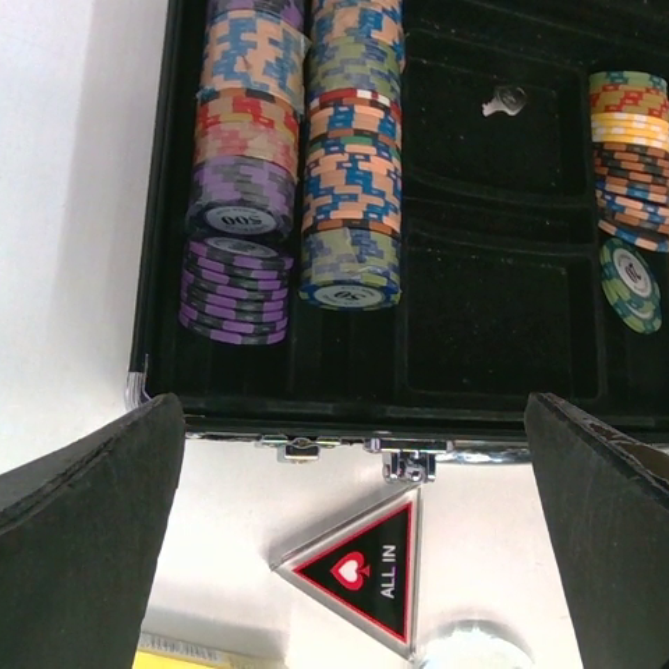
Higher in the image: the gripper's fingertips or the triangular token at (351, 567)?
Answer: the gripper's fingertips
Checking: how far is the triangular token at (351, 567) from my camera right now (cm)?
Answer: around 24.1 centimetres
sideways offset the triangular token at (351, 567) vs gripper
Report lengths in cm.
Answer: left: 0.2 centimetres
